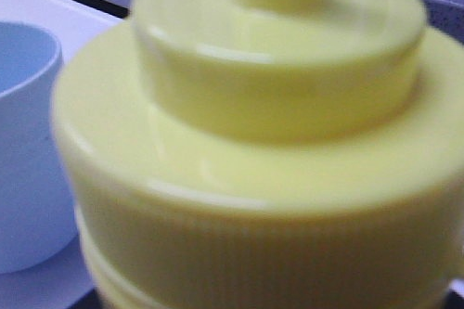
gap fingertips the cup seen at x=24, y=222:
0.111 meters.
